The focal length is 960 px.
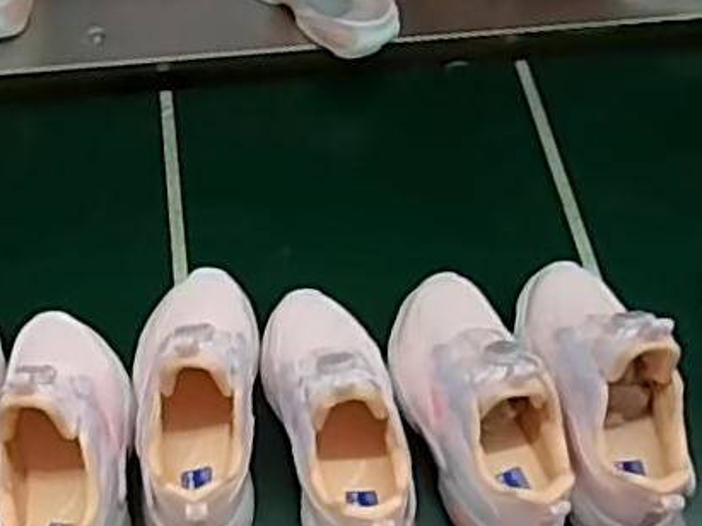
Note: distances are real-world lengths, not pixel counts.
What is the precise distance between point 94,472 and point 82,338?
0.12 metres

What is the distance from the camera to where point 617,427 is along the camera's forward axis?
65.9cm

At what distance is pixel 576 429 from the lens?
2.027 ft

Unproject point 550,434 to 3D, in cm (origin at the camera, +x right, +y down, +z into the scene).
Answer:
(12.3, 10.8, 60.9)

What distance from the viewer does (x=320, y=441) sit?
581 mm

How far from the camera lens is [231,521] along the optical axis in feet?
1.93

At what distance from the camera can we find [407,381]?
66.4 cm

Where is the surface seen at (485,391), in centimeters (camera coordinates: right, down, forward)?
(8.0, 7.9, 58.5)

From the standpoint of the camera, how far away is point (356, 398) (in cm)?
56.1

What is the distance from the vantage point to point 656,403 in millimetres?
640

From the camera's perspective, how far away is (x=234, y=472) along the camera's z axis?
22.59 inches

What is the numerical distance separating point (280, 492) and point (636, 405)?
244 mm

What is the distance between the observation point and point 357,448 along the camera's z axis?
1.953ft

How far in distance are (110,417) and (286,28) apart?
1.309 feet

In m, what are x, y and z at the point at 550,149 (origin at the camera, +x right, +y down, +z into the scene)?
(0.162, -0.093, 0.811)
